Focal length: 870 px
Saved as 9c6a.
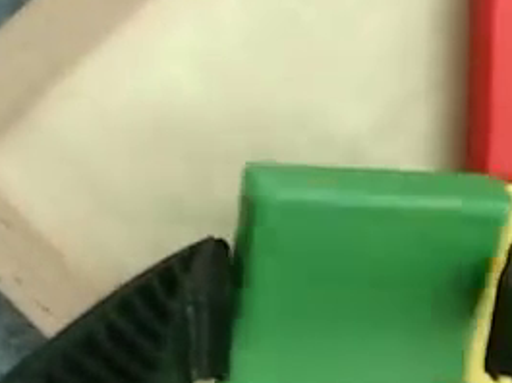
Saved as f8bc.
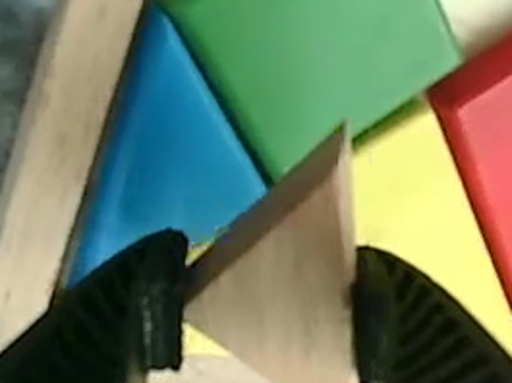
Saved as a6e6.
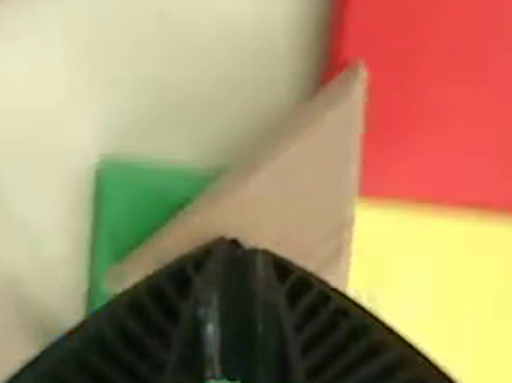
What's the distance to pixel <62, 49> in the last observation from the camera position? ~5.0 inches
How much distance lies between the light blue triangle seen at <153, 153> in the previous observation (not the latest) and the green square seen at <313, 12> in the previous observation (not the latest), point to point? ~1.2 inches
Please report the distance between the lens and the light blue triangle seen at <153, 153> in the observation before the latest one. ~4.9 inches
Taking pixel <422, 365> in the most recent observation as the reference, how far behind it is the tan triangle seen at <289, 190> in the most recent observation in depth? ~0.9 inches
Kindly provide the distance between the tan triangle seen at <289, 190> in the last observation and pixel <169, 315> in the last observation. ~1.0 inches
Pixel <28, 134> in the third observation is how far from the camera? ~5.2 inches
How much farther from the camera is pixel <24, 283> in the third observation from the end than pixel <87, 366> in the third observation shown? 1.0 inches
